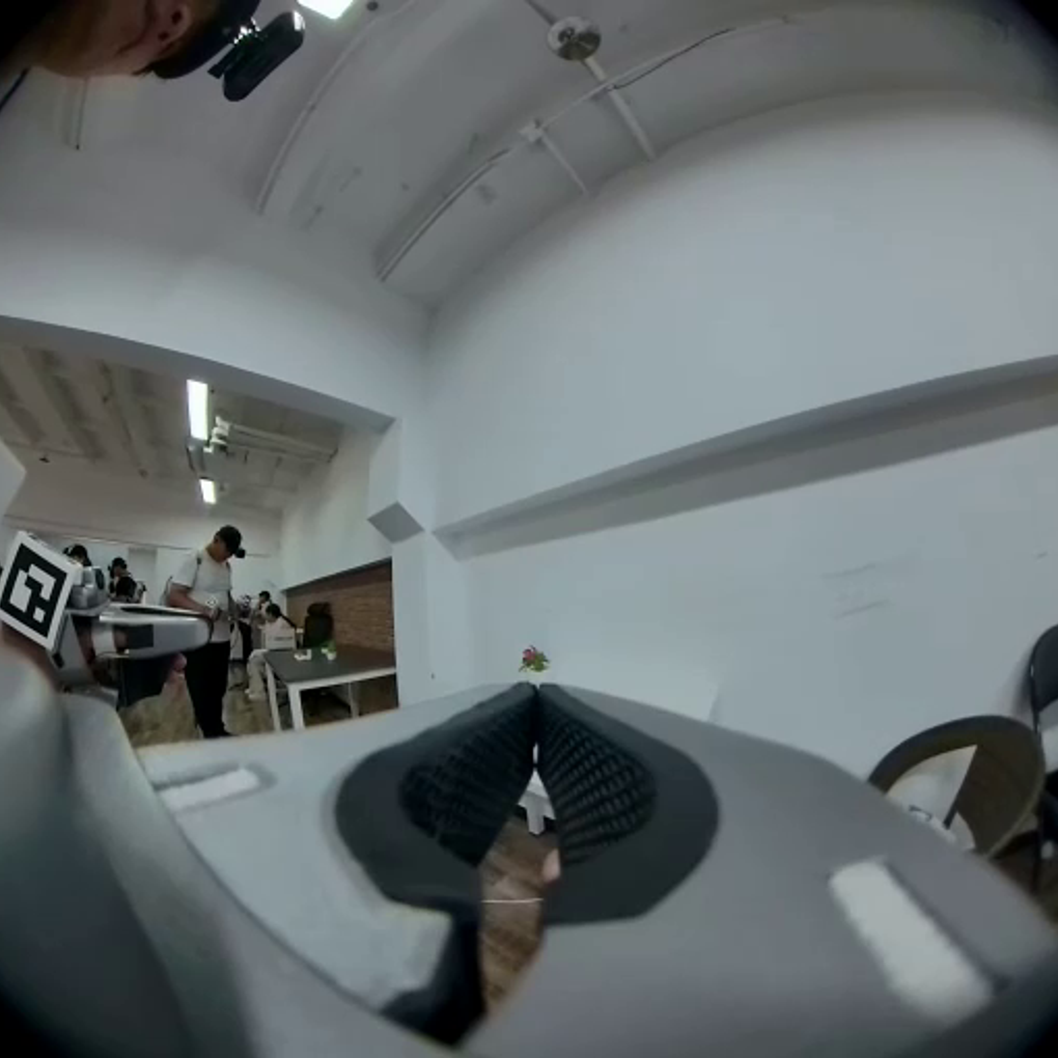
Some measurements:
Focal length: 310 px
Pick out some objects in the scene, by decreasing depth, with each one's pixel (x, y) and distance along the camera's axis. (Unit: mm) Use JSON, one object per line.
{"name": "white table", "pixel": [351, 666], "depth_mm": 1761}
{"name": "potted flower plant", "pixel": [532, 660], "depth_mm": 1176}
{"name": "white table", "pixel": [536, 801], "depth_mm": 1160}

